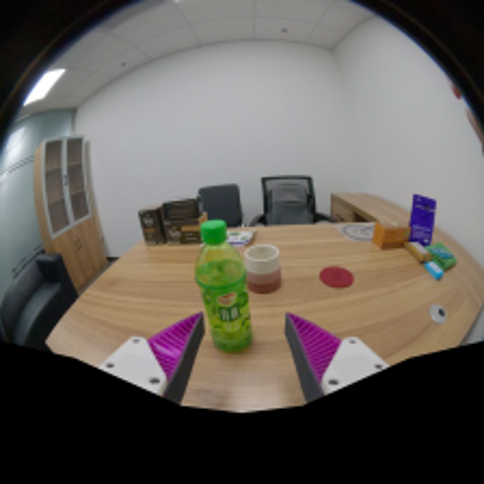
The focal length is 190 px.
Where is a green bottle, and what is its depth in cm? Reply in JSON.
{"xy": [223, 288], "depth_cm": 19.5}
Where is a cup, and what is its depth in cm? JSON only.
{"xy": [264, 269], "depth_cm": 35.2}
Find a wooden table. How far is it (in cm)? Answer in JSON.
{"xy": [130, 303], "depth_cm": 36.7}
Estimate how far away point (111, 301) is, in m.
0.369
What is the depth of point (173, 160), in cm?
167.2
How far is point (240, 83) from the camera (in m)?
1.317
